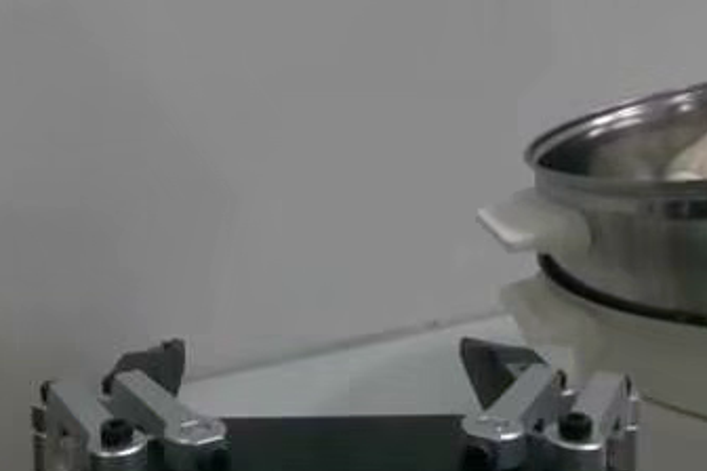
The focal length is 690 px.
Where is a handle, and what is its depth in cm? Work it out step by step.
Pixel: (531, 223)
Endpoints: (480, 221), (586, 221)
Span in the image = 586 - 480 = 106 px
Real span ≈ 6.1 cm
Distance from the camera = focal length · real span / span in the image = 690 · 6.1 / 106 = 39.7 cm
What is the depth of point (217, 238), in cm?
72.2
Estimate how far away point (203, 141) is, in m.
0.698
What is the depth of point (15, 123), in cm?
68.3
